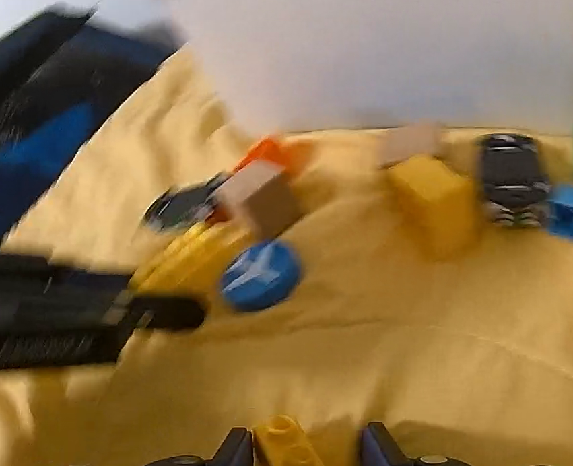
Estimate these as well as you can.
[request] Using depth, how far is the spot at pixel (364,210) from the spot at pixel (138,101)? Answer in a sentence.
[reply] The straight-line distance between the spot at pixel (364,210) and the spot at pixel (138,101) is 0.317 m.
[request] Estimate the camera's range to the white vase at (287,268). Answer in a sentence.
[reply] This photo doesn't show any white vase.
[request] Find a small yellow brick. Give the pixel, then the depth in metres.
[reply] (289,452), 0.130 m
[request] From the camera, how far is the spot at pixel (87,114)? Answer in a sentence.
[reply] In this image, the depth of the spot at pixel (87,114) is roughly 0.718 m.
